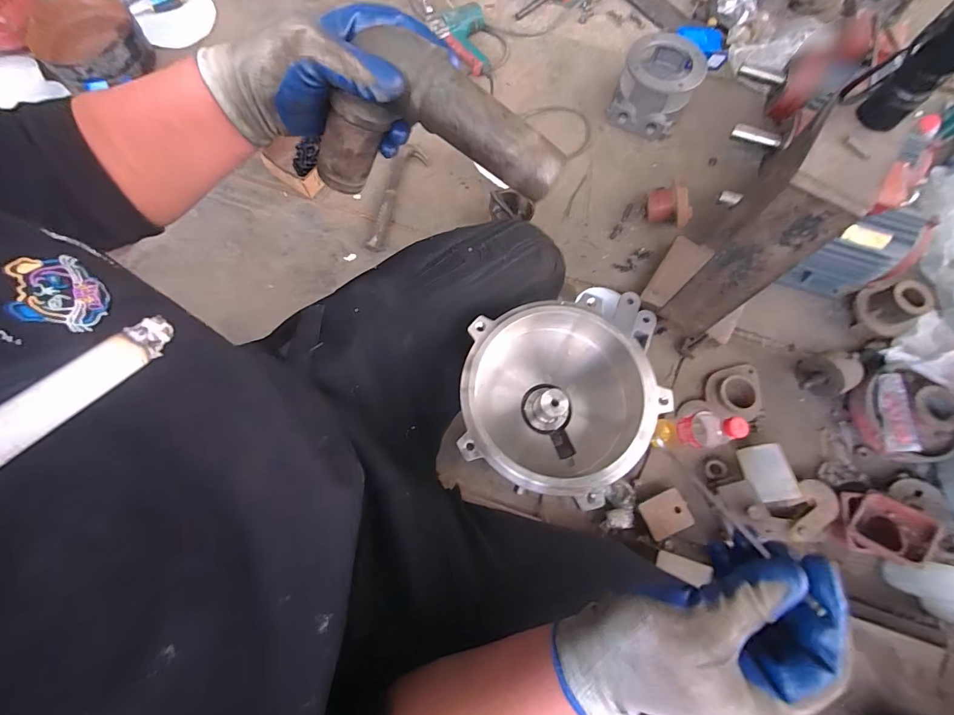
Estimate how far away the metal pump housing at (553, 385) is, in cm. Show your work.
Endpoints: (587, 288), (587, 510)
True size ≈ 24.4 cm
Size in the image = 510 - 288 = 222 px
Focal length ≈ 400 px
Distance from the camera = focal length * true size / size in the image = 400 * 24.4 / 222 = 44.0 cm
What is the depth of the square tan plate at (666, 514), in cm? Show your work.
Endpoints: (645, 525), (687, 503)
True size ≈ 9.2 cm
Size in the image = sqrt((687 - 645)^2 + (525 - 503)^2) = 47 px
Distance from the camera = focal length * true size / size in the image = 400 * 9.2 / 47 = 78.3 cm
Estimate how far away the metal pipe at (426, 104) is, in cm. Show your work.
Endpoints: (317, 157), (565, 157)
True size ≈ 20.0 cm
Size in the image = 565 - 317 = 248 px
Distance from the camera = focal length * true size / size in the image = 400 * 20.0 / 248 = 32.3 cm
